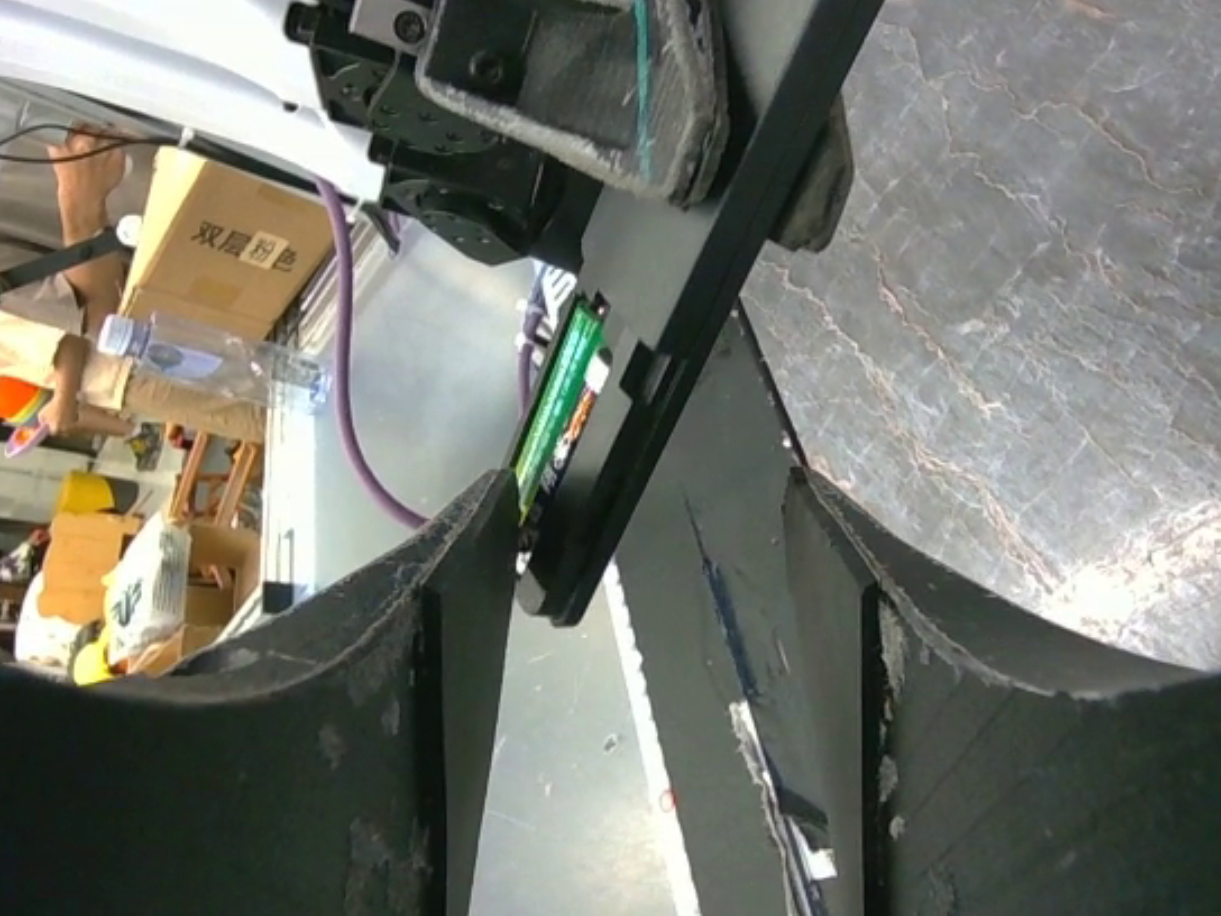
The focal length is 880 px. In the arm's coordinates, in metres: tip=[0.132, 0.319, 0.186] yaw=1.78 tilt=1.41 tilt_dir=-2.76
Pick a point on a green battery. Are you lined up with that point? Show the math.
Green battery: pixel (564, 382)
Going straight down, the gripper lands at: (649, 486)
Offset right in the image ≈ 0.001 m
Offset up in the image ≈ 0.013 m
Image right, in the arm's axes = (cos(yaw), sin(yaw)) = (cos(1.78), sin(1.78)) = (-0.208, 0.978)
Image up, in the arm's axes = (-sin(yaw), cos(yaw)) = (-0.978, -0.208)
Move = offset right * image right + offset up * image up = 0.001 * (-0.208, 0.978) + 0.013 * (-0.978, -0.208) = (-0.013, -0.002) m
Goal = tip + move = (0.132, 0.319) + (-0.013, -0.002) = (0.119, 0.317) m
Length of the move = sqrt((-0.013)^2 + (-0.002)^2) = 0.013 m
Lined up (within 0.02 m)? 0.013 < 0.02, so yes
